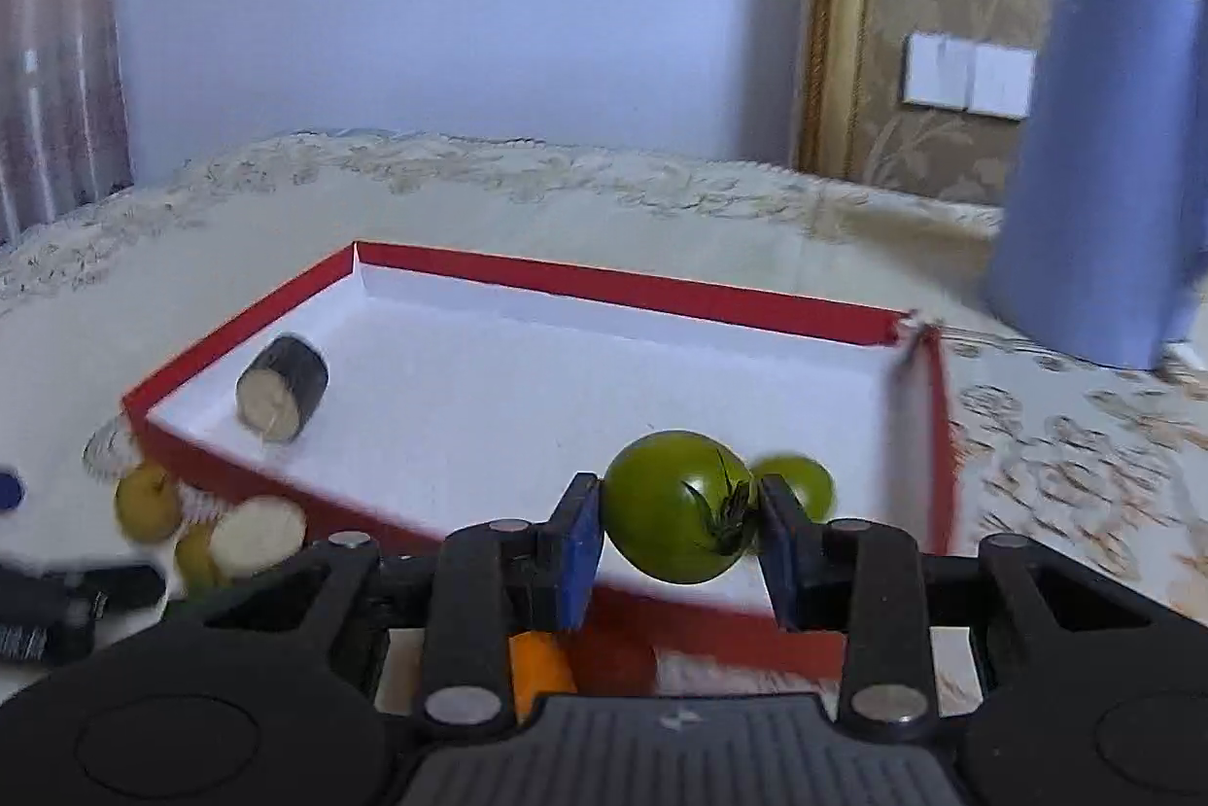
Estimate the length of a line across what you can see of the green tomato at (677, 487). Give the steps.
Physical size ≈ 3.0 cm
Endpoints: (673, 584), (680, 429)
Size in the image = √((680 - 673)² + (584 - 429)²) = 155 px
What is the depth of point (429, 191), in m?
0.578
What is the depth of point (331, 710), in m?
0.051
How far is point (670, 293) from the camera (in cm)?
35.3
